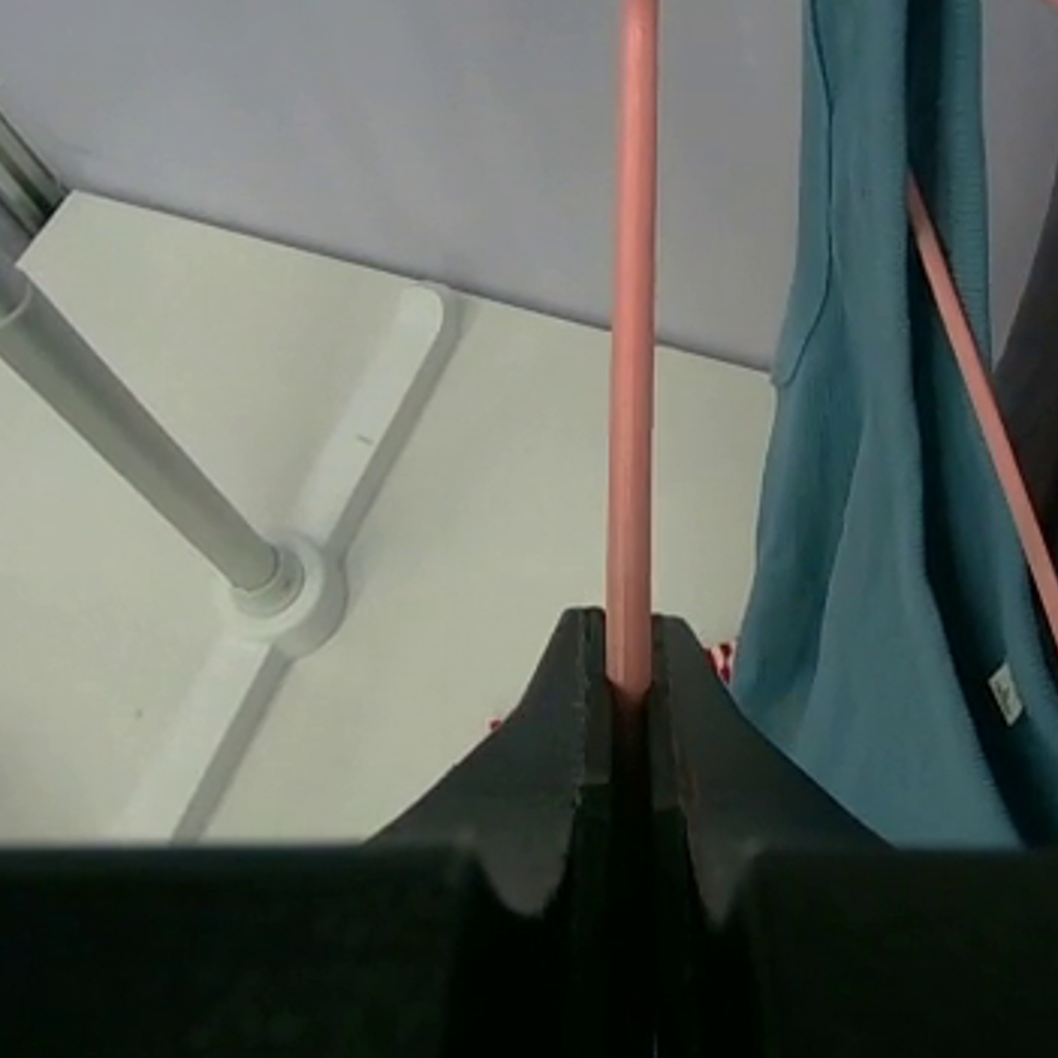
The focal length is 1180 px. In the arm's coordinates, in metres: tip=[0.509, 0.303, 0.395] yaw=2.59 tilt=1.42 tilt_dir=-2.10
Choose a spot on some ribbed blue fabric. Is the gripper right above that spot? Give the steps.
Ribbed blue fabric: pixel (890, 604)
Where the gripper would land: (770, 1028)
Offset right in the image ≈ 0.046 m
Offset up in the image ≈ 0.070 m
Image right, in the arm's axes = (cos(yaw), sin(yaw)) = (cos(2.59), sin(2.59)) = (-0.852, 0.524)
Image up, in the arm's axes = (-sin(yaw), cos(yaw)) = (-0.524, -0.852)
Move = offset right × image right + offset up × image up = 0.046 × (-0.852, 0.524) + 0.070 × (-0.524, -0.852) = (-0.076, -0.036) m
Goal = tip + move = (0.509, 0.303) + (-0.076, -0.036) = (0.433, 0.267) m
Length of the move = √((-0.076)² + (-0.036)²) = 0.084 m
Lined up (within 0.02 m)? 0.084 ≥ 0.02, so no
